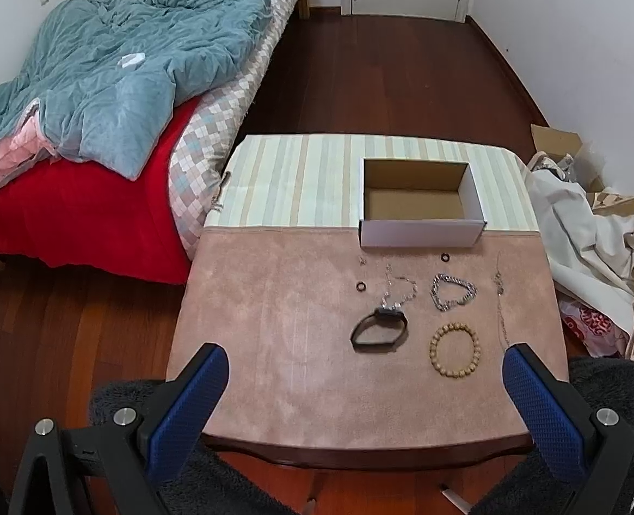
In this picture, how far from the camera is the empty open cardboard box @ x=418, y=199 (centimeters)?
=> Approximately 53.4cm.
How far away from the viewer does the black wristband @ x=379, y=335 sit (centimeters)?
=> Approximately 43.3cm.
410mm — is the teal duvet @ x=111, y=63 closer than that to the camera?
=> no
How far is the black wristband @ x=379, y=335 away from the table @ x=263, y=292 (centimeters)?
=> Approximately 17.4cm.
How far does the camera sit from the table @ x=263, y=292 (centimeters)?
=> Estimated at 47.9cm.
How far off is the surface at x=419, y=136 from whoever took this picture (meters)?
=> Roughly 1.244m from the viewpoint.
